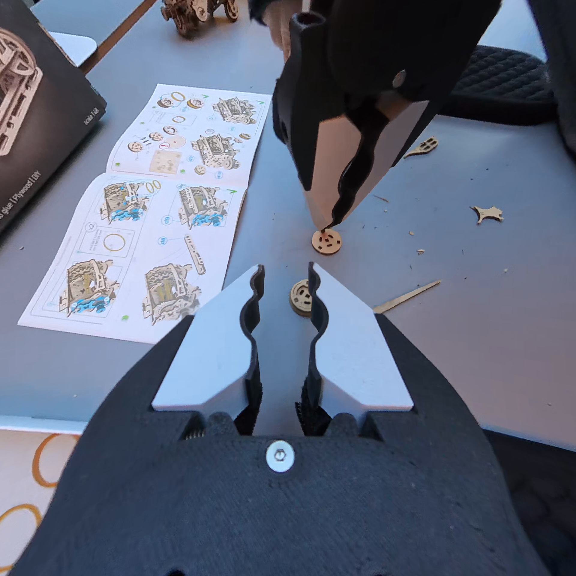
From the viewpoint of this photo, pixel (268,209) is 22.3 cm away.
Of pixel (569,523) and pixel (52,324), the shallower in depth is pixel (569,523).
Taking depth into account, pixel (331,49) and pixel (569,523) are 23.7 cm apart.
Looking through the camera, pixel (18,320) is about 17.8 cm away.
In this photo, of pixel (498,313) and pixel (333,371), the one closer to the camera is pixel (333,371).
